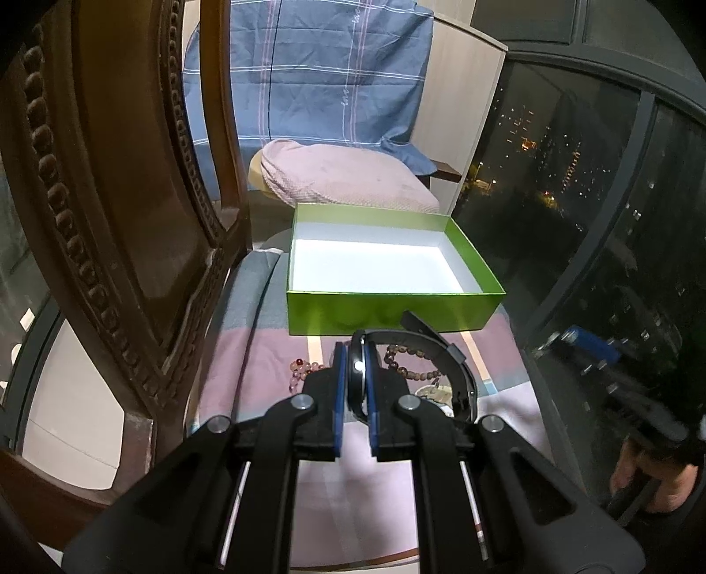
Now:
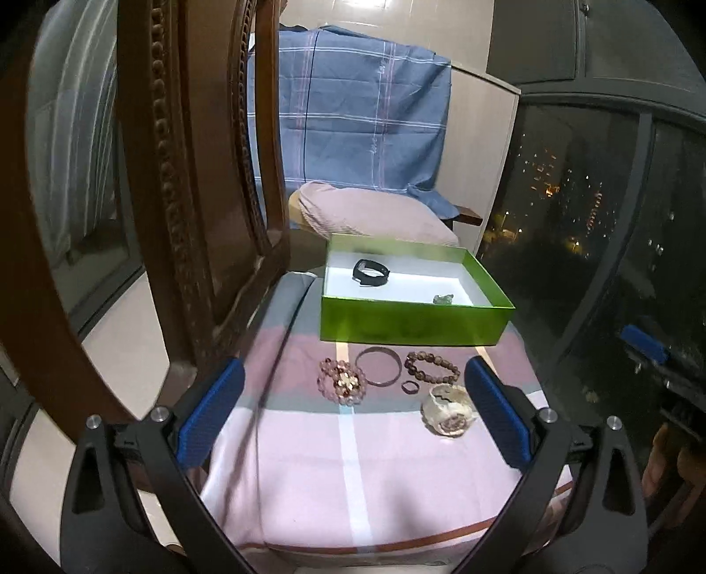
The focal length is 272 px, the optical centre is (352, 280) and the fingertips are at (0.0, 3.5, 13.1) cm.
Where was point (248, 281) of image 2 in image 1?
[199, 285]
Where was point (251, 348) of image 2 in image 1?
[214, 355]
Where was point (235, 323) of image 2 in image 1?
[189, 343]
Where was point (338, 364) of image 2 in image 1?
[311, 367]
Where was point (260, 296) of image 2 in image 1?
[218, 290]
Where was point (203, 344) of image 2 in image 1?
[152, 386]
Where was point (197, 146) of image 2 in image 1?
[100, 130]
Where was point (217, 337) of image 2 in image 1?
[169, 370]
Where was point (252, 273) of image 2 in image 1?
[203, 272]
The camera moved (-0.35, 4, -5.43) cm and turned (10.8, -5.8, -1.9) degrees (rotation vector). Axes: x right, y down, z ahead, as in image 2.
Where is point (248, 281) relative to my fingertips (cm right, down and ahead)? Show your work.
Same point in image 1: (199, 285)
Lens distortion: large, but it has little effect on this depth
With the camera's turn undone = (199, 285) rotated by (-10.8, 5.8, 1.9) degrees = (230, 331)
Parallax in y = 331 − 281 = 50 px
Pixels from centre = 331 − 280 = 51 px
Depth = (focal length × move down − pixels from centre × move ahead) / parallax = (272 × 4 − 51 × (-5.43)) / 50 = (1088 − (-276.93)) / 50 = 1364.93 / 50 = 27.3 cm
Right of the camera ≈ -11.0 cm
Down from the camera ≈ 0.1 cm
Offset = (right, down, depth) − fingertips = (-11.0, 0.1, 27.3) − (0.0, 3.5, 13.1) = (-11.0, -3.4, 14.2) cm
Would closing now pinch that exact spot? no
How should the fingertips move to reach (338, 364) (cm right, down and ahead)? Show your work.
Same point in image 1: (311, 367)
Lens distortion: small
With the camera's turn undone = (311, 367) rotated by (-10.8, 5.8, 1.9) degrees = (333, 425)
Parallax in y = 425 − 364 = 61 px
Pixels from centre = 425 − 280 = 145 px
Depth = (focal length × move down − pixels from centre × move ahead) / parallax = (272 × 4 − 145 × (-5.43)) / 61 = (1088 − (-787.35)) / 61 = 1875.35 / 61 = 30.7 cm
Right of the camera ≈ -1.7 cm
Down from the camera ≈ 9.9 cm
Offset = (right, down, depth) − fingertips = (-1.7, 9.9, 30.7) − (0.0, 3.5, 13.1) = (-1.7, 6.4, 17.6) cm
Would closing now pinch that exact spot? no
